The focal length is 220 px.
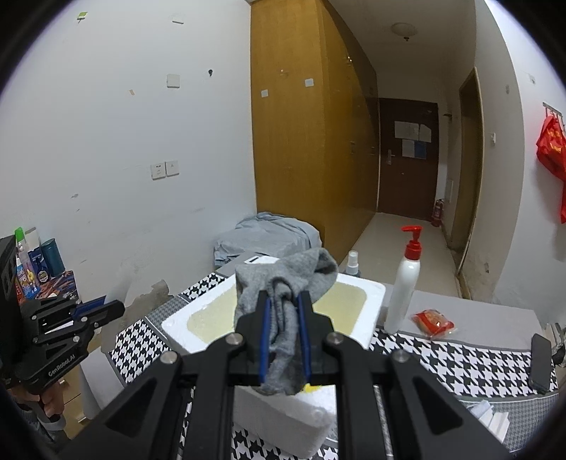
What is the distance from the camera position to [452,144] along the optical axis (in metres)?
2.201

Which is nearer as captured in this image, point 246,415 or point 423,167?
point 246,415

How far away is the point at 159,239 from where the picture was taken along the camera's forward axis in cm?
106.7

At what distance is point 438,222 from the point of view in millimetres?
2848

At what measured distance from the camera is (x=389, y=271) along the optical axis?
6.221 feet

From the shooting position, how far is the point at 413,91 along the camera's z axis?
2454mm

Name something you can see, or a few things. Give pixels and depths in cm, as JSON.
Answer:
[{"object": "grey sock", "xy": [283, 304], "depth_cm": 11.5}]

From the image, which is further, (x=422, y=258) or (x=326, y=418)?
(x=422, y=258)

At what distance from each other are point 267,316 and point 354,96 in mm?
2263

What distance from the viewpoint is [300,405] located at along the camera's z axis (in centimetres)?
10.8

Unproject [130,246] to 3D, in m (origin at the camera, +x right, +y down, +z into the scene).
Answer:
(-0.787, 0.027, 0.915)

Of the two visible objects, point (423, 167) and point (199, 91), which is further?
point (423, 167)

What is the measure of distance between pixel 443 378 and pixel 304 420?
29.7 cm

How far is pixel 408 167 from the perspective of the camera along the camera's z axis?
9.982ft

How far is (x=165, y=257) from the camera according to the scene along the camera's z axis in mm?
1121

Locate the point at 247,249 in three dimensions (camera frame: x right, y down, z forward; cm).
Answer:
(-21.0, 5.2, 127.1)

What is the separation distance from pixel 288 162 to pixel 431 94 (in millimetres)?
3133

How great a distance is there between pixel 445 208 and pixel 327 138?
101.69 inches
